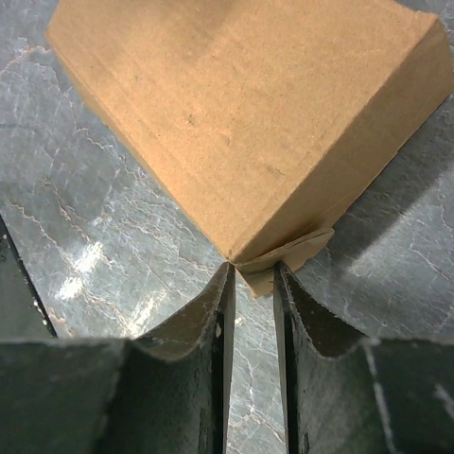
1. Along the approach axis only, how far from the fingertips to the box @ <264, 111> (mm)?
23 millimetres
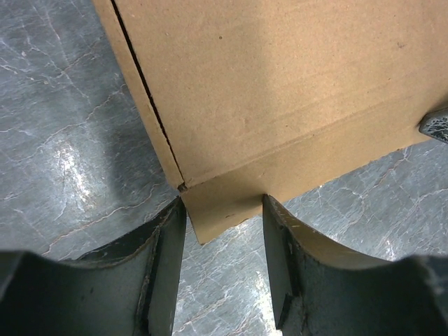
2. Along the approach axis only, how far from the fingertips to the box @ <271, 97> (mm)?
19 millimetres
